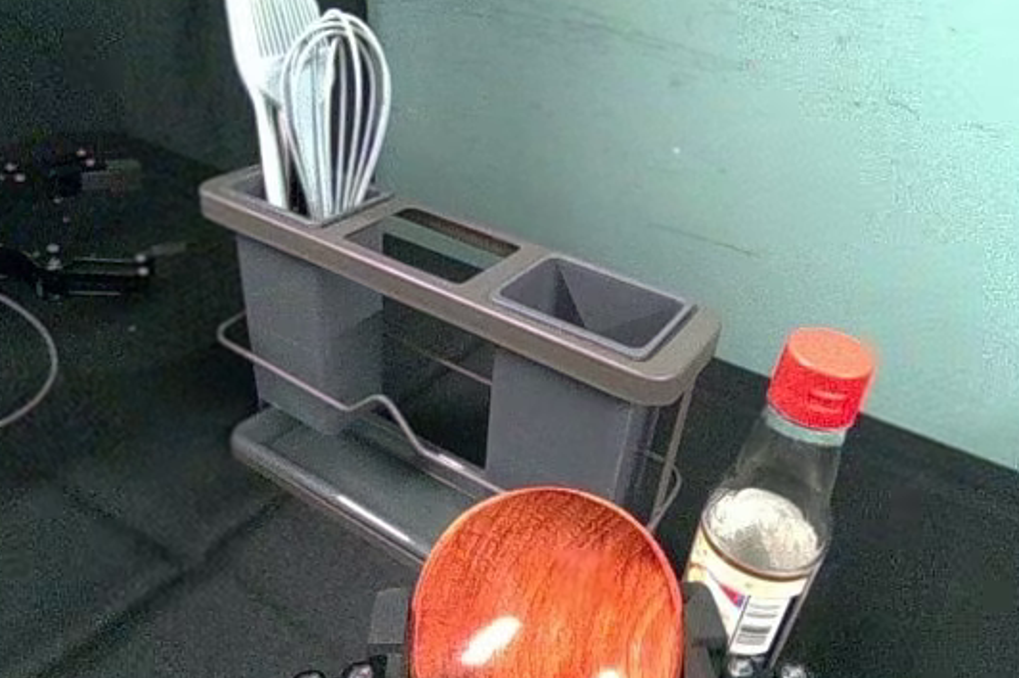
Input: What's the distance from my viewpoint to the red cap? Roughly is fine.
Output: 24 centimetres.
Input: Give your best guess for how wide the red cap is. Roughly is fine.
Output: 3 centimetres.
